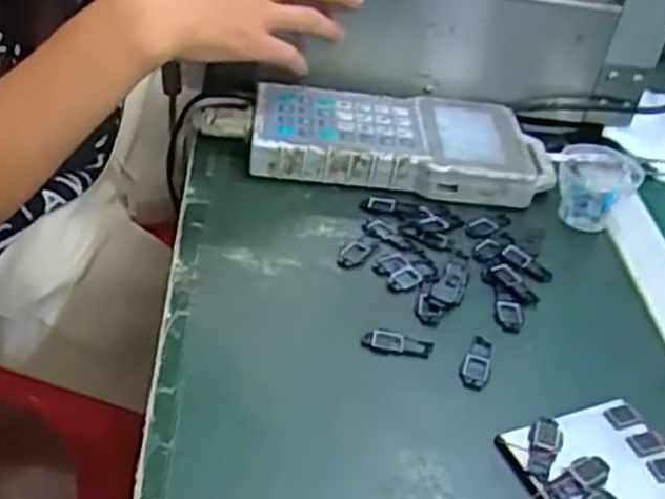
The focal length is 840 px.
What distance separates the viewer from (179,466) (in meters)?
0.393

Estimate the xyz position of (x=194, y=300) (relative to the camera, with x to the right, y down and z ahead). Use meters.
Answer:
(-0.080, 0.029, 0.488)

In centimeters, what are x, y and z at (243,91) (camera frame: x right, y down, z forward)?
(-6.9, -12.3, 65.4)

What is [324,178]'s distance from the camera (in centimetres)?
59.0

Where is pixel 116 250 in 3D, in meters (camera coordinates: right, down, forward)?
(-0.190, 0.000, 0.741)

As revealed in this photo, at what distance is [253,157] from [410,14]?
0.171 meters

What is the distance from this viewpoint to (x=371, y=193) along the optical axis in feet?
1.950

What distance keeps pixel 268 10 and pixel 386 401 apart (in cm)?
29.8

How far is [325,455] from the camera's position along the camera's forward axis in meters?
0.411

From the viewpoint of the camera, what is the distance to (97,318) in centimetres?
71.5

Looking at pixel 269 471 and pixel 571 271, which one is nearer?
pixel 269 471

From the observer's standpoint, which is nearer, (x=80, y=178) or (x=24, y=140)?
(x=24, y=140)

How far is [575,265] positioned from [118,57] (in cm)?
32.5

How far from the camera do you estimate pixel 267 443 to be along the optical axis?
0.414 metres

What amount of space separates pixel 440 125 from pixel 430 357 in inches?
8.69

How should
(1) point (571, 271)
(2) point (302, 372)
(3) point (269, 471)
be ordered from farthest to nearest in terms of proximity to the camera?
1. (1) point (571, 271)
2. (2) point (302, 372)
3. (3) point (269, 471)

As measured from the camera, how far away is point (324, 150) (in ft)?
1.897

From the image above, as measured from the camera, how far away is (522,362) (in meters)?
0.478

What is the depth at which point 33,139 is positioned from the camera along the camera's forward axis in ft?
1.774

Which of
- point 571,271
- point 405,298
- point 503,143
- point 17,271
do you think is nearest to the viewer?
point 405,298

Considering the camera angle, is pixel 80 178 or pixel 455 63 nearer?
pixel 455 63

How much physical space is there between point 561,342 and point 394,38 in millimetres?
285

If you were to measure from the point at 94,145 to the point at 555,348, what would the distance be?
18.47 inches
